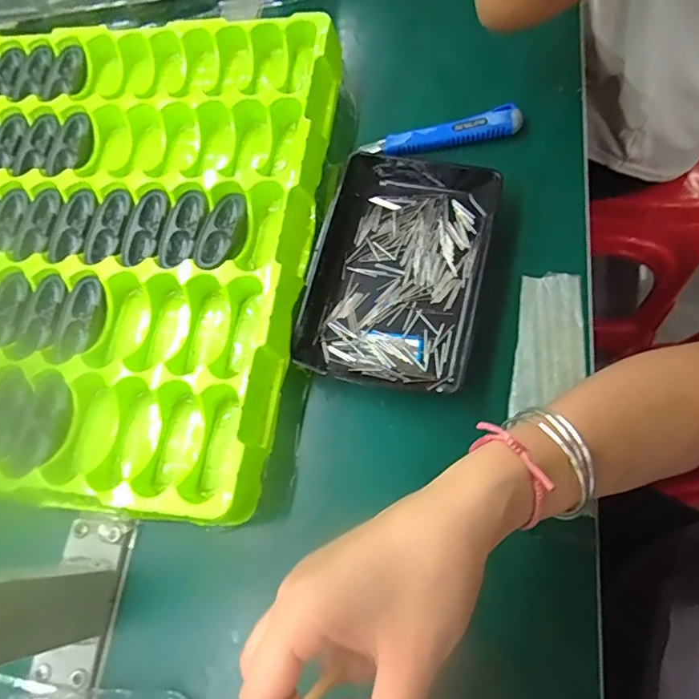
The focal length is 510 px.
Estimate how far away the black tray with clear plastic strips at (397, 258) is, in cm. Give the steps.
Opposite edges: (418, 157), (375, 385)
True span parallel to the image plane: about 17.5 cm
Span in the image = sqrt((418 - 375)^2 + (385 - 157)^2) = 232 px
Depth = focal length * true span / span in the image = 510 * 17.5 / 232 = 38.5 cm
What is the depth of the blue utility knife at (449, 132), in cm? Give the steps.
Opposite edges: (358, 152), (520, 109)
True span parallel to the image plane: about 13.7 cm
Span in the image = sqrt((520 - 358)^2 + (152 - 109)^2) = 168 px
Depth = focal length * true span / span in the image = 510 * 13.7 / 168 = 41.6 cm
